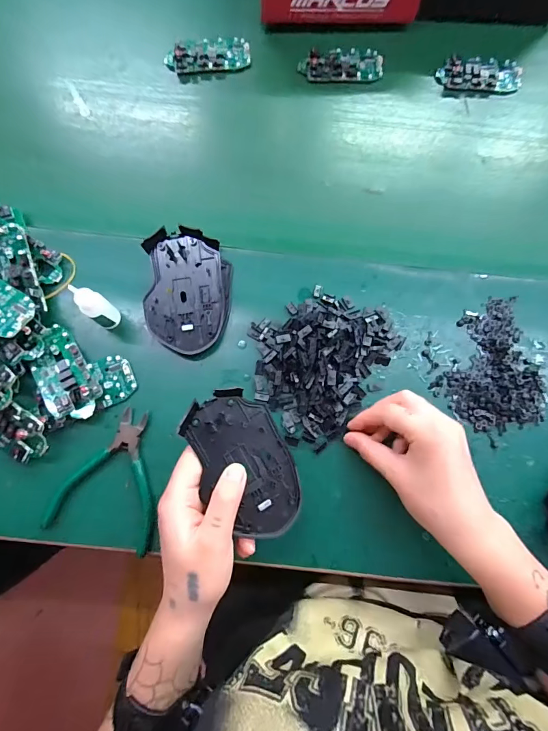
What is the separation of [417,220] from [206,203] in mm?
231

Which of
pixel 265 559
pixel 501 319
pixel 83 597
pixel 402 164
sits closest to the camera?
pixel 265 559

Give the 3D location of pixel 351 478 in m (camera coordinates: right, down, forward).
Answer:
(0.071, 0.103, 0.346)

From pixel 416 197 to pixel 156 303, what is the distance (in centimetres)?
30.1

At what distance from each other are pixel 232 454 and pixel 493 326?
0.941 ft

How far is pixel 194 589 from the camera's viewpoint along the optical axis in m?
0.259

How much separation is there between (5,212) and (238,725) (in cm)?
46.9

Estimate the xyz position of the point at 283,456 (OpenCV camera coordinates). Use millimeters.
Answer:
(8, 72, 301)

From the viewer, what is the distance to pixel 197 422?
28.9 cm

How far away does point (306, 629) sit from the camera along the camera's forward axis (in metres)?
0.311

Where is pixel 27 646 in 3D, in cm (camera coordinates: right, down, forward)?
(-66.3, 75.7, 102.3)

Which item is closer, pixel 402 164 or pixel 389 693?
pixel 389 693

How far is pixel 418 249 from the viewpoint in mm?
403

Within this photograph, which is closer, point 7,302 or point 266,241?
point 7,302

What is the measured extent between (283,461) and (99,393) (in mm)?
182

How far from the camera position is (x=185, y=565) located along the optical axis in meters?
0.259

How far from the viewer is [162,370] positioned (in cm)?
36.5

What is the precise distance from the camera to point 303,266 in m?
0.398

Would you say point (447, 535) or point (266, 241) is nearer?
point (447, 535)

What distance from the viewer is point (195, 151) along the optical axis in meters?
0.431

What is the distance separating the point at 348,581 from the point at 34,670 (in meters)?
1.110

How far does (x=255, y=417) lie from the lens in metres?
0.301

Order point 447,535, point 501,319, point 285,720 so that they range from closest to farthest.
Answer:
1. point 285,720
2. point 447,535
3. point 501,319
